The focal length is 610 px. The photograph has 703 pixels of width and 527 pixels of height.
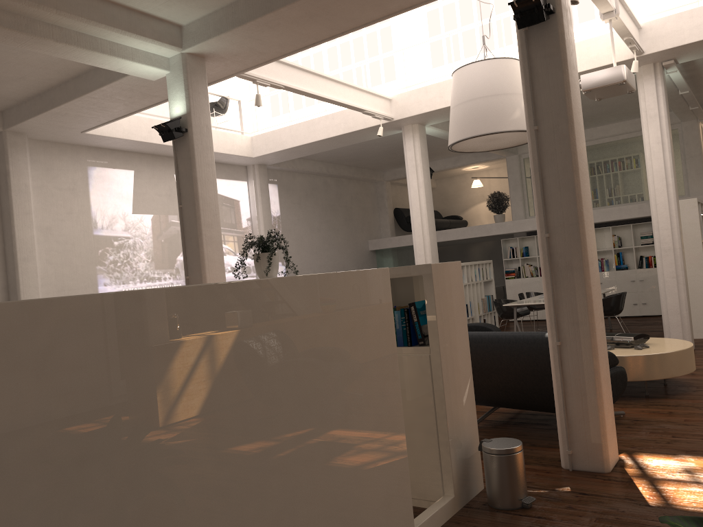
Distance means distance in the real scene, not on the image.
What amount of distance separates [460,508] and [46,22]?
21.4 ft

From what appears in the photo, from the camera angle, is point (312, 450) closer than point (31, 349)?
No

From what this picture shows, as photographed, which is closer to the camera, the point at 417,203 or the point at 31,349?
the point at 31,349

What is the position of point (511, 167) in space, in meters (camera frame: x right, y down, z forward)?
(4.87, -2.91, 18.51)

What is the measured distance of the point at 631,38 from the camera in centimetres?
912

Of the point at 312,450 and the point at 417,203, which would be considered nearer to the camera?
the point at 312,450

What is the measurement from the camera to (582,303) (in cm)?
521

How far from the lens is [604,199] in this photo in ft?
56.4

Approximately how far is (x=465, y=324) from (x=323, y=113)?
9749 mm

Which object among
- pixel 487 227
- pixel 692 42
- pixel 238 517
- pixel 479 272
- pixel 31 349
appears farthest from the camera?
pixel 487 227

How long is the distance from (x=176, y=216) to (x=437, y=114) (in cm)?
630

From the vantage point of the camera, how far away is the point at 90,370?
2.32 meters

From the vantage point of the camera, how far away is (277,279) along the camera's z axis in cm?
323

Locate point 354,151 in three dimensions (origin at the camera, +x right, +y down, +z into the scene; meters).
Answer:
(0.09, -3.15, 17.21)

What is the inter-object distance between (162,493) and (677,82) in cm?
1228

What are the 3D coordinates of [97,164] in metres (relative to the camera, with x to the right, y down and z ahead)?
(-5.22, -2.03, 12.48)

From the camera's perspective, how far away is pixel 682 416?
6.63 m

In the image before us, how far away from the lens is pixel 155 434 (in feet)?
8.29

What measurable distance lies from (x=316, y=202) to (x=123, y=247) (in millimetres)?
6897

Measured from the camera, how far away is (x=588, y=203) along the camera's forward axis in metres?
5.36

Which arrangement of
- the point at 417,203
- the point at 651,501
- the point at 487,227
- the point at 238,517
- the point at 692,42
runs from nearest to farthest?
the point at 238,517 < the point at 651,501 < the point at 692,42 < the point at 417,203 < the point at 487,227

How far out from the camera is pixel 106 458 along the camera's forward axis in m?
2.34

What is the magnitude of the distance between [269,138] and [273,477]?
12343 mm
